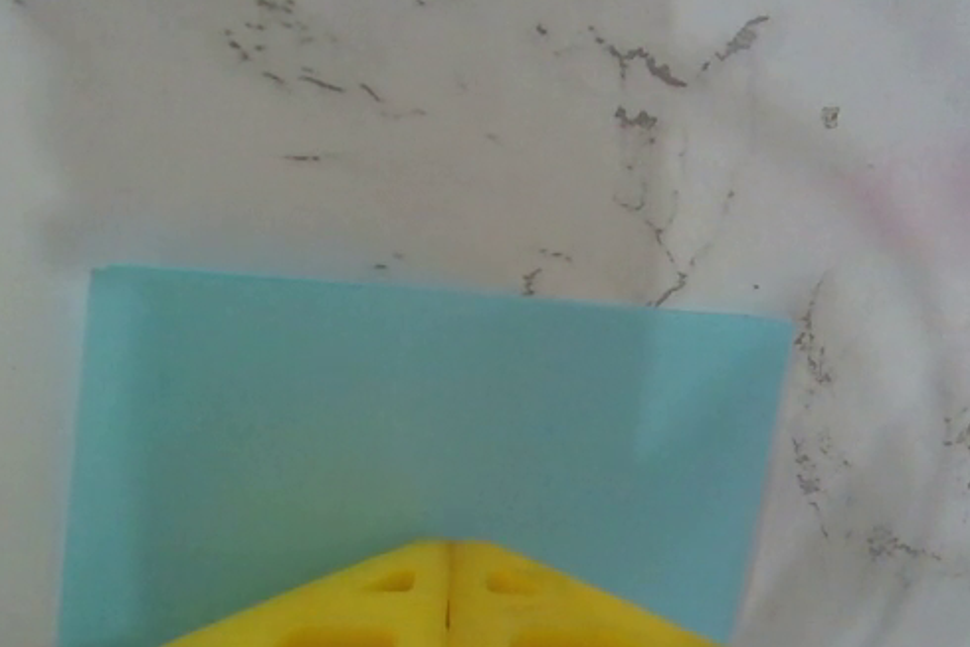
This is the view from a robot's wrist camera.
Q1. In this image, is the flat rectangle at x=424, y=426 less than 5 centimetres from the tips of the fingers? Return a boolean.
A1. true

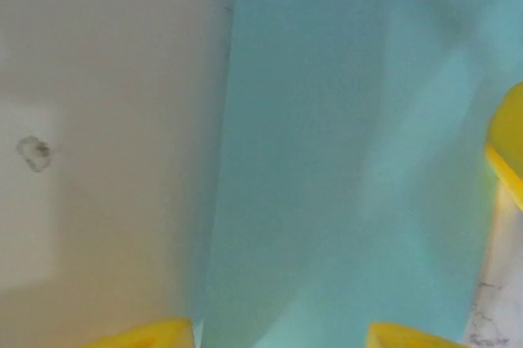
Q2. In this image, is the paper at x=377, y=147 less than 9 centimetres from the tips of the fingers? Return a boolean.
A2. true

